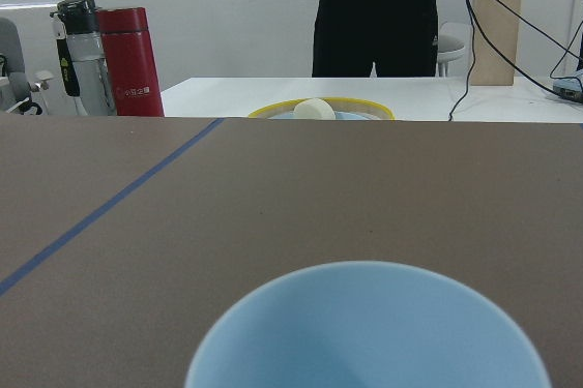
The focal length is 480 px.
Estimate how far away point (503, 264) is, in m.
0.283
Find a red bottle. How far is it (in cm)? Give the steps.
Pixel: (122, 27)
Edges: (108, 66), (153, 58)
Size in pixels = √((153 − 108)² + (66 − 58)²) = 46 px
True size ≈ 6.0 cm
Distance from the camera = focal length × true size ÷ size in pixels = 480 × 6.0 ÷ 46 = 62.6 cm
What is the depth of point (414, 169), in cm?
41.5
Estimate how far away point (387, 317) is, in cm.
14.4
